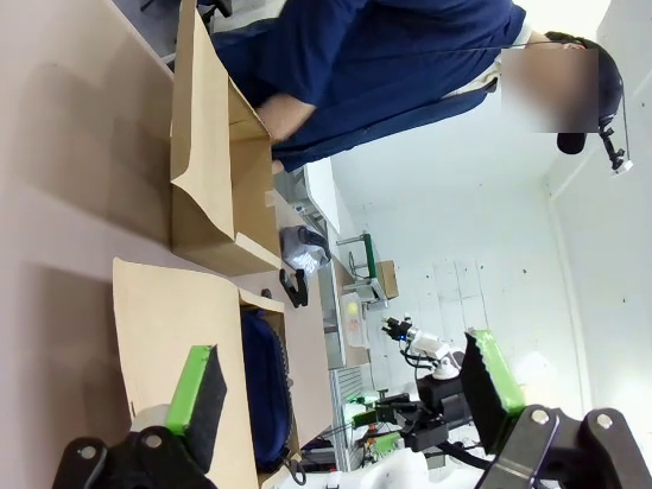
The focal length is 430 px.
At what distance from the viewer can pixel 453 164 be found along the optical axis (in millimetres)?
3790

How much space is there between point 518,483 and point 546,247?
167.65 inches

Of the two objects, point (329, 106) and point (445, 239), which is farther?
point (445, 239)

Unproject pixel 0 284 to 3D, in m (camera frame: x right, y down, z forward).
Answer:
(-0.235, 0.030, 0.247)

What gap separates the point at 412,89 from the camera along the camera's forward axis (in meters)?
0.78

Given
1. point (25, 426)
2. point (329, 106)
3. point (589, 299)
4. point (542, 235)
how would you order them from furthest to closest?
point (542, 235) > point (589, 299) > point (329, 106) > point (25, 426)

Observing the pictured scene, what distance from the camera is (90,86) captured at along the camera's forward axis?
37.7 centimetres

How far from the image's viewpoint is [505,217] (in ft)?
13.03

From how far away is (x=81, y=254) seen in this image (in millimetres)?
343

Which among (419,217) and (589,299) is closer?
(589,299)

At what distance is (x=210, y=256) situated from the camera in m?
0.54

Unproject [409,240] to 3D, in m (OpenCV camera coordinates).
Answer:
(0.817, -0.040, 4.174)

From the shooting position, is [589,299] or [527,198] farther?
[527,198]

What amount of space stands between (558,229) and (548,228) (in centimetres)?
11.0

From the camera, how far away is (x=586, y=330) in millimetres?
3343

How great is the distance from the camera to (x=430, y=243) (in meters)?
4.10

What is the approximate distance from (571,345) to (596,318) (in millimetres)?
440

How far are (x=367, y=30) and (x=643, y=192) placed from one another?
259.4 cm

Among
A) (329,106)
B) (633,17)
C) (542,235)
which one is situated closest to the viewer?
(329,106)

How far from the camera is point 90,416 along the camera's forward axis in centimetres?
31.1

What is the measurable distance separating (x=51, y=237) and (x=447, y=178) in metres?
3.97

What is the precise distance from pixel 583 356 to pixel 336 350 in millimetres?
2709

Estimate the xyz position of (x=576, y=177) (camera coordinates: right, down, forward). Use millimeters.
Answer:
(2173, -573, 3264)
